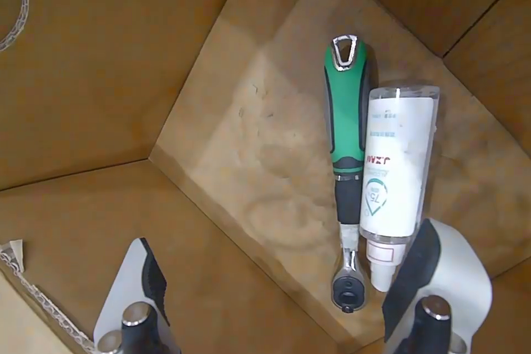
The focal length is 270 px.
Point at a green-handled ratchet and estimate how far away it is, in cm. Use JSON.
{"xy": [345, 129], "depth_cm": 18.1}
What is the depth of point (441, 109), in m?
0.179
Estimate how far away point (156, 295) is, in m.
0.094
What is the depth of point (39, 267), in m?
0.150
